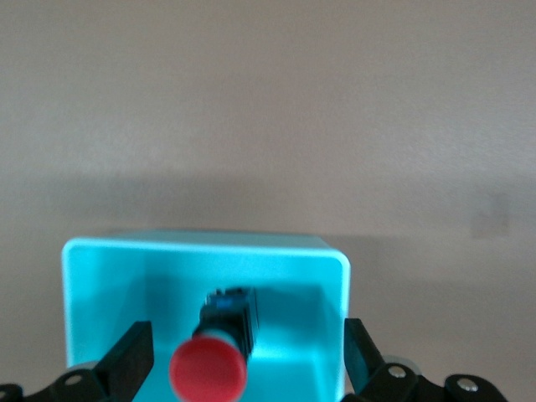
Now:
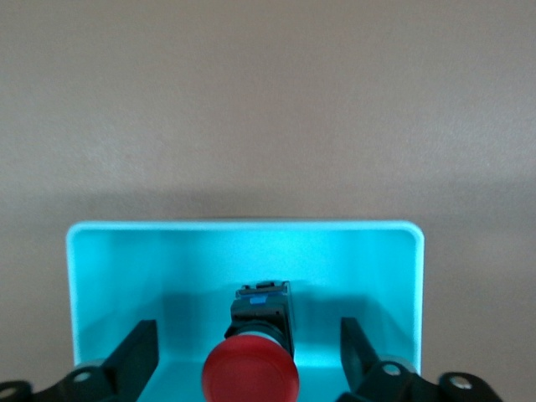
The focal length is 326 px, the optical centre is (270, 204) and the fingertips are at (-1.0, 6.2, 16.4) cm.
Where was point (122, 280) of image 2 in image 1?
[110, 283]
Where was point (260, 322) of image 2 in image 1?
[221, 325]
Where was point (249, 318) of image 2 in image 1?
[213, 320]
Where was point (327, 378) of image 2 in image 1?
[283, 370]
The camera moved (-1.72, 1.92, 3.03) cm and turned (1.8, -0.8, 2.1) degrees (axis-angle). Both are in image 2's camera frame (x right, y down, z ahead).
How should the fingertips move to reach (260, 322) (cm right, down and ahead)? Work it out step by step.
Match in image 1: (221, 325)
Lens distortion: small
Without the rotation = (221, 325) rotated by (-1.8, 0.8, -2.1) degrees = (230, 338)
Shift in x = 230 - 260 = -30 px
Pixels from centre = 230 - 270 = -40 px
Depth = (focal length × move right - pixels from centre × move ahead) / shift = (326 × (-1.72) - (-40) × 3.03) / (-30) = (-560.72 - (-121.2)) / (-30) = -439.52 / (-30) = 14.7 cm
Right of the camera = (x - centre x) × depth / focal length = (260 - 270) × 14.7 / 326 = -0.5 cm
Down from the camera = (y - centre y) × depth / focal length = (322 - 204) × 14.7 / 326 = 5.3 cm
Offset = (right, down, depth) - fingertips = (-0.5, 5.3, 14.7) - (-1.0, 6.2, 16.4) = (0.5, -0.9, -1.7) cm
Is that point where the fingertips would close? yes
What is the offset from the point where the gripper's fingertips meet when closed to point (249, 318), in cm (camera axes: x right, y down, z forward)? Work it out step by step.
Match in image 1: (213, 320)
Lens distortion: small
Without the rotation = (213, 320) rotated by (-1.8, 0.8, -2.1) degrees = (222, 333)
Shift in x = 222 - 249 = -27 px
Pixels from centre = 222 - 270 = -48 px
Depth = (focal length × move right - pixels from centre × move ahead) / shift = (326 × (-1.72) - (-48) × 3.03) / (-27) = (-560.72 - (-145.44)) / (-27) = -415.28 / (-27) = 15.4 cm
Right of the camera = (x - centre x) × depth / focal length = (249 - 270) × 15.4 / 326 = -1.0 cm
Down from the camera = (y - centre y) × depth / focal length = (318 - 204) × 15.4 / 326 = 5.4 cm
Offset = (right, down, depth) - fingertips = (-1.0, 5.4, 15.4) - (-1.0, 6.2, 16.4) = (0.0, -0.8, -1.0) cm
Is that point where the fingertips would close? yes
